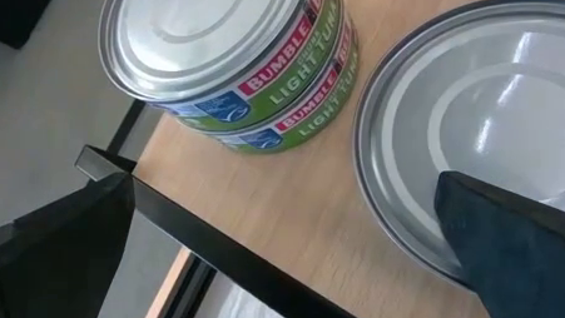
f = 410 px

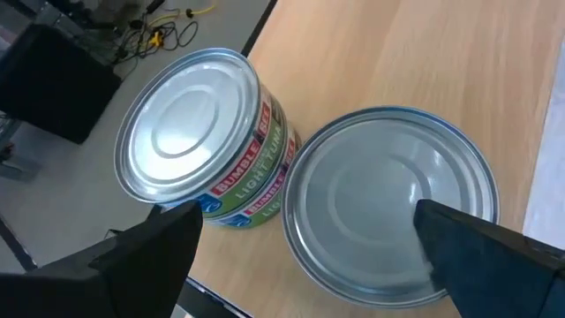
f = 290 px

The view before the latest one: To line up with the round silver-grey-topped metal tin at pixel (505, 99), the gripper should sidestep right.
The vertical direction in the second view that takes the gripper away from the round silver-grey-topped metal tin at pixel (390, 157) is down.
